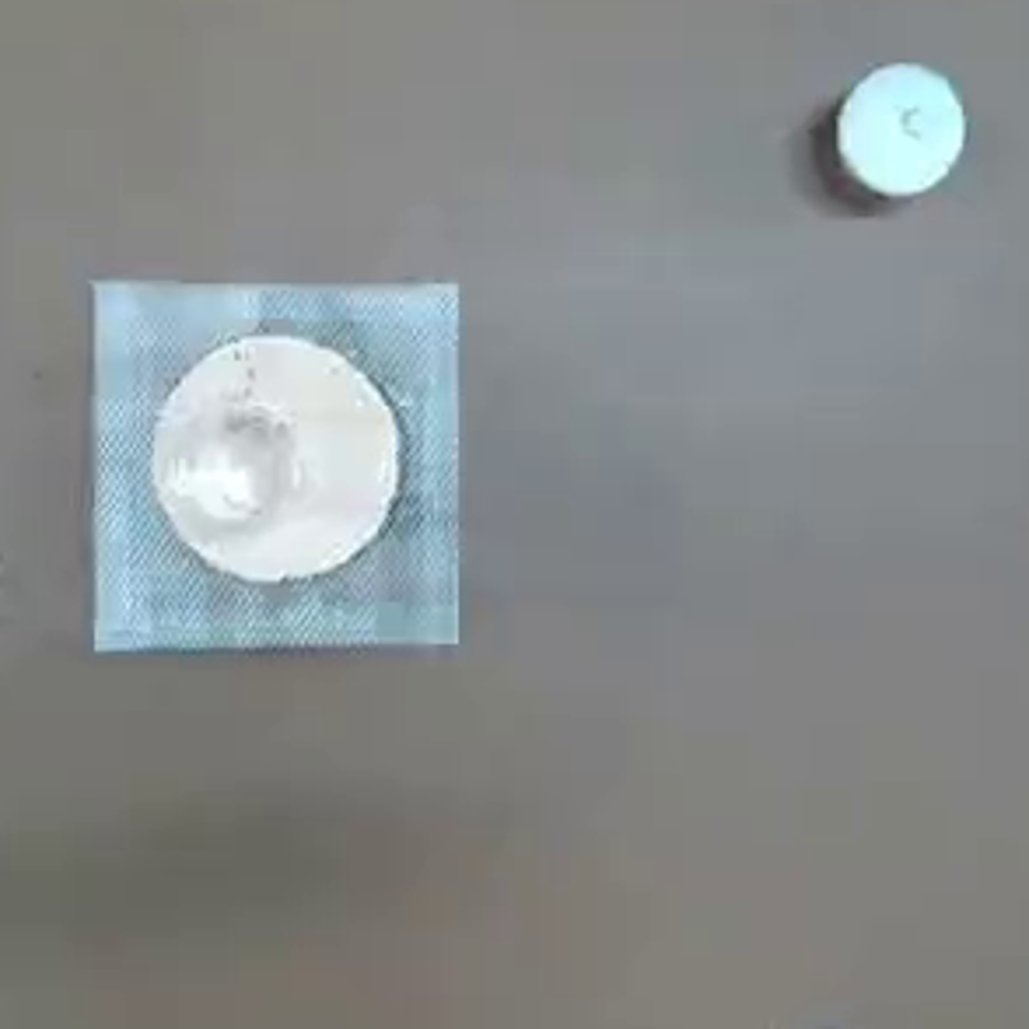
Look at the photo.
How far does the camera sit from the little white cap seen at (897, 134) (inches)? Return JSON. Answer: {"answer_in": 21.7}
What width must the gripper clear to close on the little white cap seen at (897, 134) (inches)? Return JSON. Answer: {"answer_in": 2.0}
